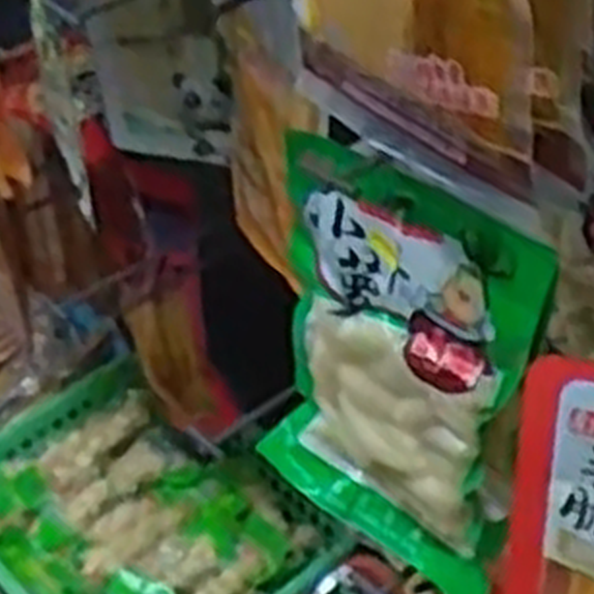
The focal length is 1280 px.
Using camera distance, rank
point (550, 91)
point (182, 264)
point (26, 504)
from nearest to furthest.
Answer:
point (550, 91) < point (182, 264) < point (26, 504)

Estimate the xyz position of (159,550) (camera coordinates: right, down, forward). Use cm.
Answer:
(-14.0, 25.8, 135.1)

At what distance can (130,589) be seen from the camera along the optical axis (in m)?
1.304

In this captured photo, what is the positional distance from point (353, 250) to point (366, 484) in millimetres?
148

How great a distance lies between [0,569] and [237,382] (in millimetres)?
343

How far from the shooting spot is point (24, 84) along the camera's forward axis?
1.130 m

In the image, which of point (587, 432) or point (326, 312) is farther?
point (326, 312)

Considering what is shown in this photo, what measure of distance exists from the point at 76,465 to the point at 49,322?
6.91 inches

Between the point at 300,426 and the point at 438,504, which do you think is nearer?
the point at 438,504

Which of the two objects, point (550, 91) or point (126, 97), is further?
point (126, 97)

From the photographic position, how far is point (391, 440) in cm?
68.9

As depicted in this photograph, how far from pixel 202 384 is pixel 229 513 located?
187mm

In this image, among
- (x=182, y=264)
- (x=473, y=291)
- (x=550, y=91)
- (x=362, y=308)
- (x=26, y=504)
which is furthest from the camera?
(x=26, y=504)

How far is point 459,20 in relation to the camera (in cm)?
49.3

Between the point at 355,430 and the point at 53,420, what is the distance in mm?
839

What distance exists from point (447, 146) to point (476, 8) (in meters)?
0.076

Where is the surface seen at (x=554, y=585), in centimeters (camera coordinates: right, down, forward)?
(11.2, 12.5, 57.1)

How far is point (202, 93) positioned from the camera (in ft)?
3.157

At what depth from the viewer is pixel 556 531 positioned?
0.556 metres

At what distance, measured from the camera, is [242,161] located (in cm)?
90.5

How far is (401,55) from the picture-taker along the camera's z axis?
528 mm

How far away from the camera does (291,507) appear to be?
4.614ft

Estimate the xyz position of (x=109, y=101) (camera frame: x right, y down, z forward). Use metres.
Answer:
(-0.148, -0.154, 1.002)
